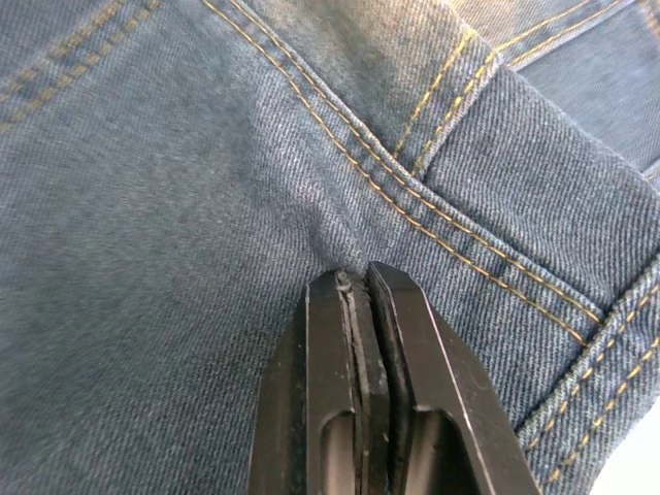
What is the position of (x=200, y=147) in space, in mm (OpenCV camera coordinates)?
(-33, -24, 103)

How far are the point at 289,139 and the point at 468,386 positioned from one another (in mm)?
70

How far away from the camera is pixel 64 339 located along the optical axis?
0.295 ft

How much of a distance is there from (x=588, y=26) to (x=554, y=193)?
0.061 metres

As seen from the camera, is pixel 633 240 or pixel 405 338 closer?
pixel 405 338

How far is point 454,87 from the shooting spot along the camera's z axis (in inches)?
3.86

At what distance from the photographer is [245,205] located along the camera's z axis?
100 mm

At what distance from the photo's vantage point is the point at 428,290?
93 millimetres

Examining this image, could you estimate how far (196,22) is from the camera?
0.356 ft

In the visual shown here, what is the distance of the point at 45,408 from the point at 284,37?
0.105 m

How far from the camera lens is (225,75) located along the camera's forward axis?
0.347ft

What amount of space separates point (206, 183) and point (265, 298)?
0.109 ft

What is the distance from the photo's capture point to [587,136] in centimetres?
10.1

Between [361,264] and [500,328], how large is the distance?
0.112ft

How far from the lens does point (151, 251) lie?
97mm

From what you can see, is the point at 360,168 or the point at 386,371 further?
the point at 360,168

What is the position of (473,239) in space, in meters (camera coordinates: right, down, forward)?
(0.035, -0.001, 0.095)

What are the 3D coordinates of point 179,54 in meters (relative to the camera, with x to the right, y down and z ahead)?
(-0.040, -0.051, 0.108)

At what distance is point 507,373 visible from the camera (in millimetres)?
86

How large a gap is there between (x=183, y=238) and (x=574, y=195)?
0.319 ft

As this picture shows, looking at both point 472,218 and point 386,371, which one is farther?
point 472,218
